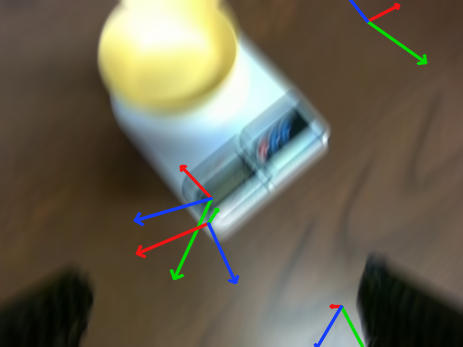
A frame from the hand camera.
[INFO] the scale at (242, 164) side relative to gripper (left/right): Right
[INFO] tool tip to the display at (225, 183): 209 mm
